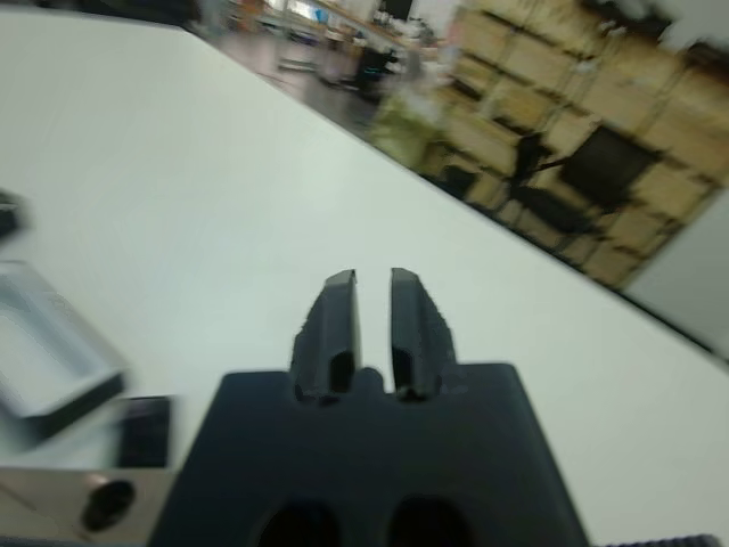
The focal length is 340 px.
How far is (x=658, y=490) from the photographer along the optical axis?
0.275 metres

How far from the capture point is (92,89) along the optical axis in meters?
0.434

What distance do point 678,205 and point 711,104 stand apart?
0.561 m

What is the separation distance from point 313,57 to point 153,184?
15.282ft

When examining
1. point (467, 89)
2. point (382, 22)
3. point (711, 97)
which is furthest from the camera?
point (382, 22)

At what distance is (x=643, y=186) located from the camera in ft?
6.665

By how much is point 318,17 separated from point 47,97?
4.591 metres

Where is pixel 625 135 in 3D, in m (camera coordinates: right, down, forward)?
(1.408, -0.889, 1.889)

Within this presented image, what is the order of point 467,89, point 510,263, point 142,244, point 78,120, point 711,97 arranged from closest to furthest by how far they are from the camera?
1. point 142,244
2. point 78,120
3. point 510,263
4. point 711,97
5. point 467,89

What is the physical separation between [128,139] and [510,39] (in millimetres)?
2778

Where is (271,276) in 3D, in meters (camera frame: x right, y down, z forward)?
(-0.094, -0.014, 0.302)

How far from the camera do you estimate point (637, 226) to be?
2.100m

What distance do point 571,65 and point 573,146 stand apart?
19.82 inches

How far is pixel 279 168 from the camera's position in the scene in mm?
467

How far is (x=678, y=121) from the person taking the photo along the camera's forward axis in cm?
187.6

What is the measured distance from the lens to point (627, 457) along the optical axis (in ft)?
0.957

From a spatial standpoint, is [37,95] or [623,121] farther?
[623,121]

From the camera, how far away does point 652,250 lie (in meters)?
2.089

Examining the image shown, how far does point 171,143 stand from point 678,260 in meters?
2.548

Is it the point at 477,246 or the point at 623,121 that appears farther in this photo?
the point at 623,121

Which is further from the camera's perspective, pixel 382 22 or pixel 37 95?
pixel 382 22

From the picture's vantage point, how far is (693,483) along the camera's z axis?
0.965 feet

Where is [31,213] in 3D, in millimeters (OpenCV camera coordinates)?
(-267, -61, 254)
